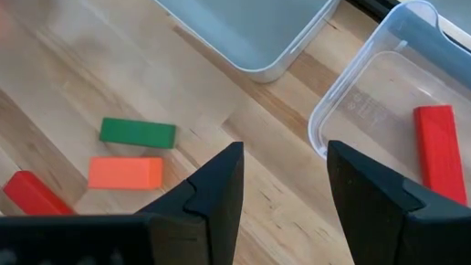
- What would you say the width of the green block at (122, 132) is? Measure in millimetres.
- approx. 24 mm
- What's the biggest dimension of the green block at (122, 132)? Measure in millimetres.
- approx. 78 mm
